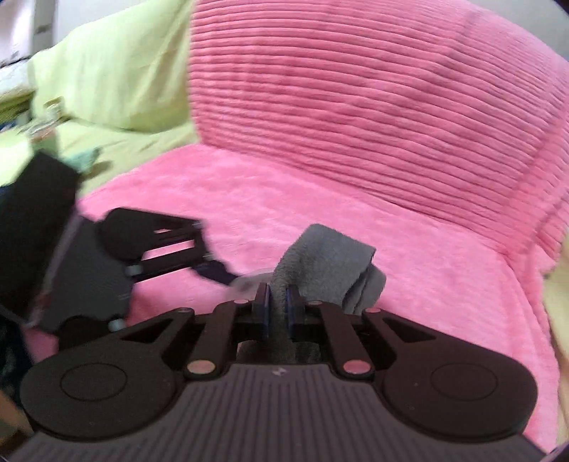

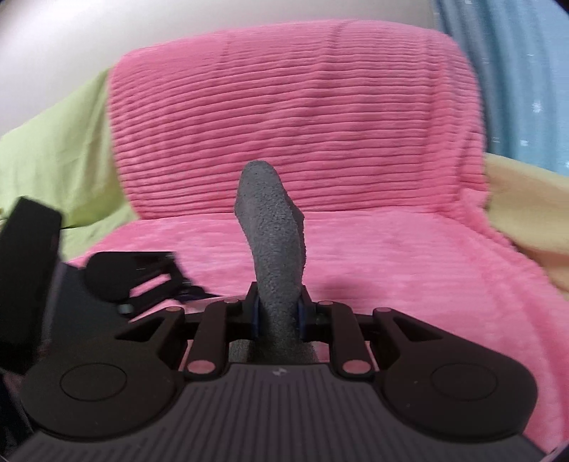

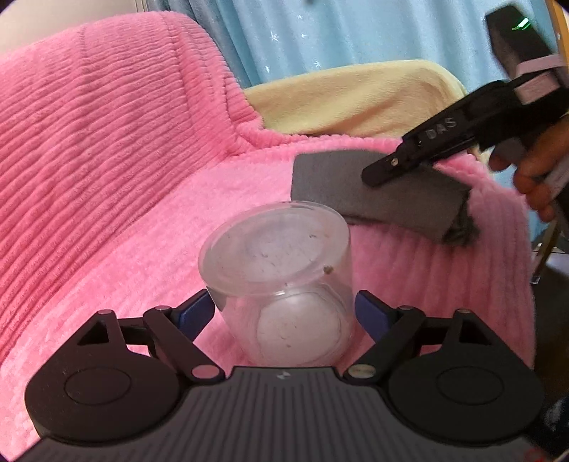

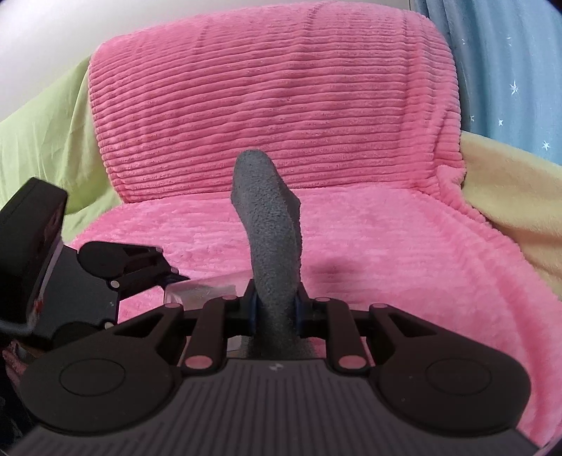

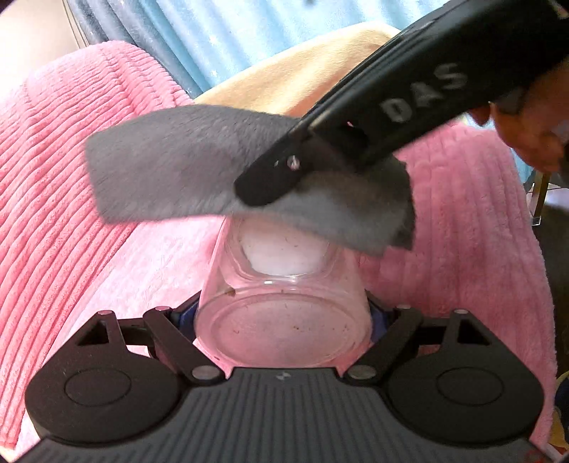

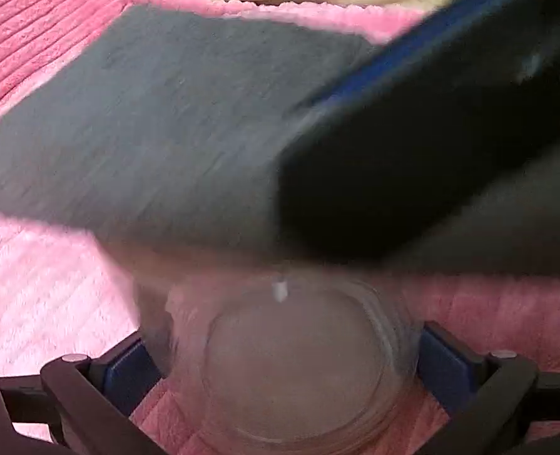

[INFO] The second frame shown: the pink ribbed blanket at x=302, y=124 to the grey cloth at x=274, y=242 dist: 40cm.
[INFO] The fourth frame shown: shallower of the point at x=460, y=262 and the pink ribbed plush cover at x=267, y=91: The point at x=460, y=262.
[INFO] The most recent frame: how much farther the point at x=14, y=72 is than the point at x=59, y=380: 24cm.
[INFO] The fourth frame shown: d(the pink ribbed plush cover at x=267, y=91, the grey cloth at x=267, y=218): 45cm.
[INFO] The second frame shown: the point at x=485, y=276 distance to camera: 27cm.
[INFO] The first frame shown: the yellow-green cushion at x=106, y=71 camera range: 60cm.
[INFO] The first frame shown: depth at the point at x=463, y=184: 37cm.
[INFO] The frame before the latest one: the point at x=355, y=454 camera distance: 3cm.
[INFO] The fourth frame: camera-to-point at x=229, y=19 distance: 43cm.
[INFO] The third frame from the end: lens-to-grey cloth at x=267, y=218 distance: 12cm.
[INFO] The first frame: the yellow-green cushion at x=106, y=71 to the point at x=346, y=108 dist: 79cm.
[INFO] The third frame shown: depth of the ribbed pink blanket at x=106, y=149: 33cm.
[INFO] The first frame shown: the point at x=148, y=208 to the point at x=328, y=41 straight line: 38cm.
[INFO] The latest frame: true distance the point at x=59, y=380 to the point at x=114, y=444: 3cm.
